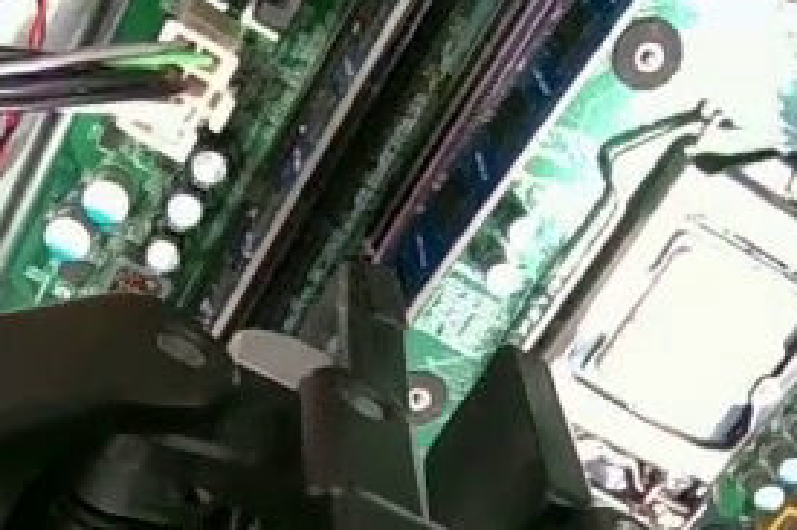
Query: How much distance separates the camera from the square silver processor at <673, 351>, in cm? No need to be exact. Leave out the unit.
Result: 21
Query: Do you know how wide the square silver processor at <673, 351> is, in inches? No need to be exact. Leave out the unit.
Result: 2
